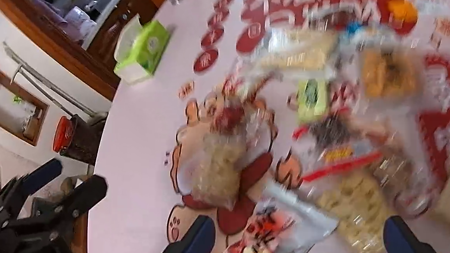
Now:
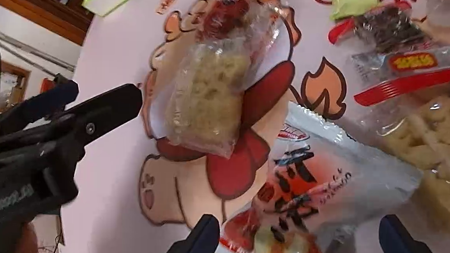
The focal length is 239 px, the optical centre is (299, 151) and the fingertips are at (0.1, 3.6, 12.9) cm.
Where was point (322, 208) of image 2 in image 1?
[278, 237]
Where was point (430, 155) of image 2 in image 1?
[344, 210]
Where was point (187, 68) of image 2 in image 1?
[204, 151]
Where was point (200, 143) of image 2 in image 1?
[213, 201]
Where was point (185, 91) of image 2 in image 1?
[205, 167]
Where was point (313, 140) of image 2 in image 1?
[278, 202]
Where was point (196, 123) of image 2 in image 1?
[211, 189]
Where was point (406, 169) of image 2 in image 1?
[328, 219]
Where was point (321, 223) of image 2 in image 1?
[277, 244]
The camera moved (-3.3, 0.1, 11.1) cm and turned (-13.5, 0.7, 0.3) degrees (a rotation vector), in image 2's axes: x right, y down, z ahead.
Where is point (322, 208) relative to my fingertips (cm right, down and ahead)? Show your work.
Match in image 1: (278, 237)
Lens distortion: small
Corrected for the turn = (278, 237) rotated by (13.5, -0.7, -0.3) degrees = (277, 178)
Shift in x = 277 − 322 = -45 px
Pixels from centre = 277 − 299 = -22 px
Depth = (focal length × move right − pixels from centre × move ahead) / shift = (239 × (-3.3) − (-22) × 11.1) / (-45) = (-788.7 − (-244.2)) / (-45) = -544.5 / (-45) = 12.1 cm
Right of the camera = (x − centre x) × depth / focal length = (322 − 299) × 12.1 / 239 = 1.2 cm
Down from the camera = (y − centre y) × depth / focal length = (208 − 151) × 12.1 / 239 = 2.9 cm
From the fingertips = (right, down, depth) − fingertips = (1.2, 2.9, 12.1) − (0.1, 3.6, 12.9) = (1.1, -0.7, -0.8) cm
Would the fingertips close on that exact spot? yes
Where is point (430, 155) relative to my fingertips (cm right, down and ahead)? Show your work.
Match in image 1: (344, 210)
Lens distortion: too large to triangulate
Depth ≈ 12.0 cm
Right of the camera ≈ 7.4 cm
Down from the camera ≈ 0.2 cm
From the fingertips = (right, down, depth) − fingertips = (7.4, 0.2, 12.0) − (0.1, 3.6, 12.9) = (7.3, -3.4, -0.9) cm
Would the fingertips close on that exact spot? no
